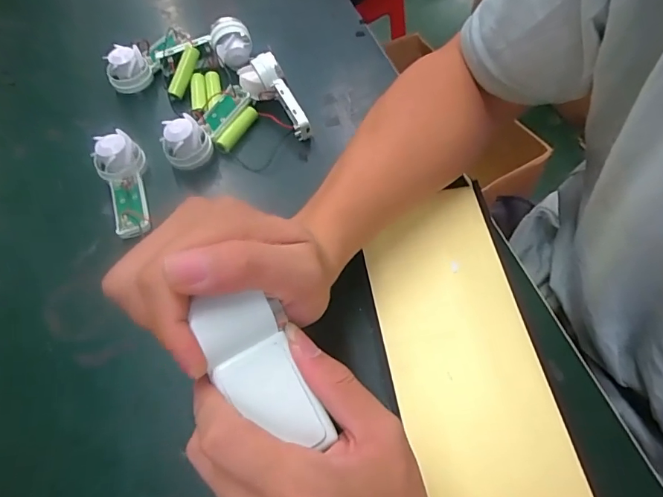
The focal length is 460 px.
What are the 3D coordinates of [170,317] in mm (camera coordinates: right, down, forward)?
(-67, 29, 189)

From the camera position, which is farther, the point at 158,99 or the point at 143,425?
the point at 158,99

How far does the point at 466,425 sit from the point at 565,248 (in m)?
0.188

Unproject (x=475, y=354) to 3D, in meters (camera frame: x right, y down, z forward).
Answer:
(0.100, 0.073, 0.316)

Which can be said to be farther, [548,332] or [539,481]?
[548,332]

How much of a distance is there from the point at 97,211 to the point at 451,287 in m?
0.291

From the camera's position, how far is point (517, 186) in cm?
79.6

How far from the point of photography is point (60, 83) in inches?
17.90

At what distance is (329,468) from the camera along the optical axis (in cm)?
18.3

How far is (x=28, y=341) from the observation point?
1.043 feet

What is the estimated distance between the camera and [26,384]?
306 mm

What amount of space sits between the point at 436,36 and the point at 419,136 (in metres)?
1.499

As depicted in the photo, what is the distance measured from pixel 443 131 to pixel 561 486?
0.810 ft

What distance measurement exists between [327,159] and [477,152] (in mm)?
129

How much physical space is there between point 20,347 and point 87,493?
11.2cm

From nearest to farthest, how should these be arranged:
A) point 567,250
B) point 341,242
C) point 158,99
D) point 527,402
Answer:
point 341,242 → point 527,402 → point 567,250 → point 158,99

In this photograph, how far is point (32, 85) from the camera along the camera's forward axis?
454 millimetres

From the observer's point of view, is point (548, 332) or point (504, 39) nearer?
point (504, 39)

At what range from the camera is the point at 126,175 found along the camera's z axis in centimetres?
37.7

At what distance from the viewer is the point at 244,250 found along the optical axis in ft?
0.655

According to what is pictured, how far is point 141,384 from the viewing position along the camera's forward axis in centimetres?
30.3

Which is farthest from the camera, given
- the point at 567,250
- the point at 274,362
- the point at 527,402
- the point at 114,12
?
the point at 114,12

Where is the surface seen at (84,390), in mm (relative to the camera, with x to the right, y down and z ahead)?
(-165, 95, 303)
